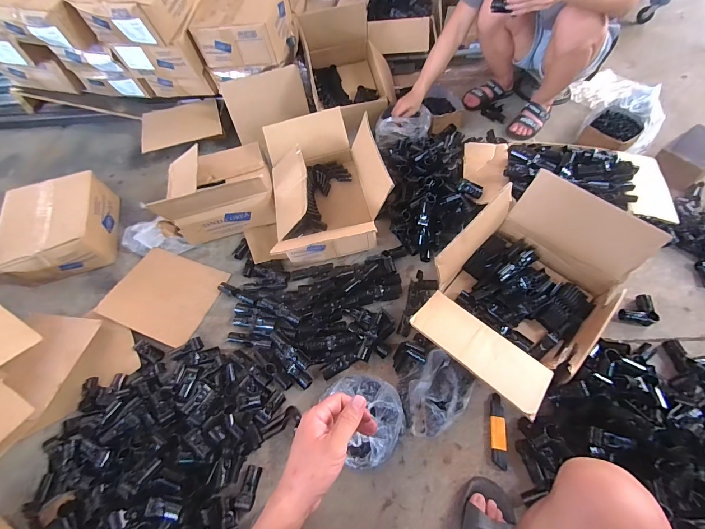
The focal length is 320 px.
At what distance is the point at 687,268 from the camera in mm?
915

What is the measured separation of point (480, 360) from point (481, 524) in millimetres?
315

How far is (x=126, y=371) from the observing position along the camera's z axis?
0.847m

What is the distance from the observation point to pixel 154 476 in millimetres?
699

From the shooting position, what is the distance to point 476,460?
72.4cm

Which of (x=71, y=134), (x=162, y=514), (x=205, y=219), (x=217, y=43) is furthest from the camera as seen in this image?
(x=71, y=134)

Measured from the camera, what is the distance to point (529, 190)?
0.808 metres

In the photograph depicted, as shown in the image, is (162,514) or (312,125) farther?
(312,125)

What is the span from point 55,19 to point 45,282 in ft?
2.714

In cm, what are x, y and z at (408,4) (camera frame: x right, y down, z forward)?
(24.8, -115.6, 142.9)

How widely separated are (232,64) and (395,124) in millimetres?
637

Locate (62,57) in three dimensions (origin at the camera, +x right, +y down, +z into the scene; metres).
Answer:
(-1.086, -0.775, 1.201)

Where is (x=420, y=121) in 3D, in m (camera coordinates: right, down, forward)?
(0.251, -0.526, 1.184)

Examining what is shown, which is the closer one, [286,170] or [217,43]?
[286,170]

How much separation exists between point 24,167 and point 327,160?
4.254ft

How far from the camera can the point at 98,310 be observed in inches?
35.70

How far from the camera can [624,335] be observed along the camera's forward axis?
2.727 feet

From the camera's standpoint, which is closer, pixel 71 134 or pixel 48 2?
pixel 48 2

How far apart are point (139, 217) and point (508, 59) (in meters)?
1.554

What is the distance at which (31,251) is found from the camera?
0.954 meters

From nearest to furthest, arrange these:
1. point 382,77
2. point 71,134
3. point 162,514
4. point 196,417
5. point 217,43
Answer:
1. point 162,514
2. point 196,417
3. point 217,43
4. point 382,77
5. point 71,134

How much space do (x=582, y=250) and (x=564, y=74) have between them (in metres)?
0.670

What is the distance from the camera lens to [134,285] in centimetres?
96.3
